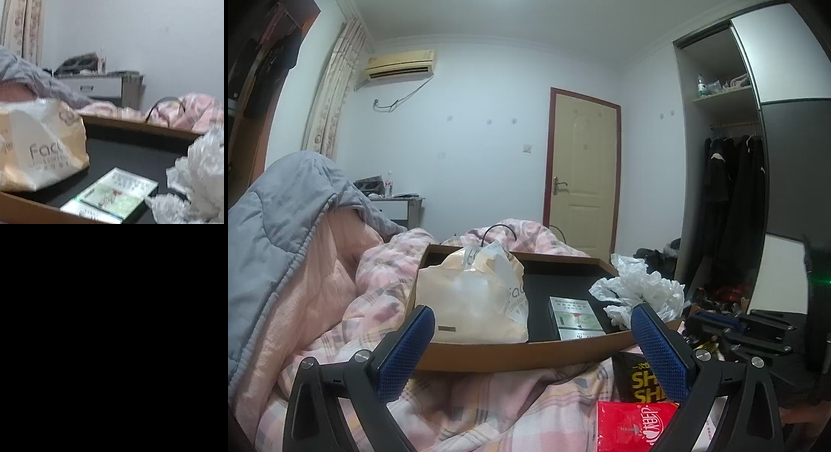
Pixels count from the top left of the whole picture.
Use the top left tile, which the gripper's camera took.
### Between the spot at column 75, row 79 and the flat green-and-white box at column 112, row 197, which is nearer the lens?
The flat green-and-white box at column 112, row 197 is closer to the camera.

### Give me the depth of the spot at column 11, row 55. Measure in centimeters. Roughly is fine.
Somewhere near 69 centimeters.

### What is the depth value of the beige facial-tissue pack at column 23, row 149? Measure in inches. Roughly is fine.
Around 9 inches.

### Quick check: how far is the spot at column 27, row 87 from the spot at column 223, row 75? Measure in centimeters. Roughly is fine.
The distance is about 175 centimeters.

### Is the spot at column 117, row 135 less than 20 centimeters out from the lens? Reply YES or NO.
NO.

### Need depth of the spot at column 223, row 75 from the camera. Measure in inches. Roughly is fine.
80 inches.

